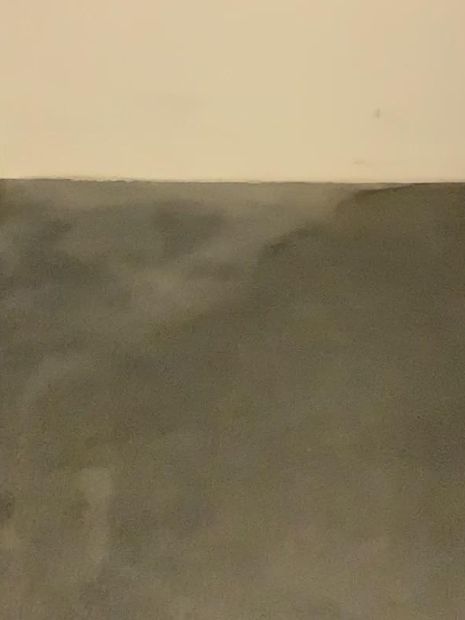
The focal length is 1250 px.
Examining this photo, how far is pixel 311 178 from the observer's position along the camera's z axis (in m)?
3.68

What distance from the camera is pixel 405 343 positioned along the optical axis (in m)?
2.88

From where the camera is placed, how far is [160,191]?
3.66m

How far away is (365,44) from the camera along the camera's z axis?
137 inches

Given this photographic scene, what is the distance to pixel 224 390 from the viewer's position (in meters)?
2.74

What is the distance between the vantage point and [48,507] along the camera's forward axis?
7.86 ft

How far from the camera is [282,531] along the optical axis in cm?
232

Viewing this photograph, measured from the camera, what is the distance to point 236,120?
363cm

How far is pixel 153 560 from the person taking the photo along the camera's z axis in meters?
2.26
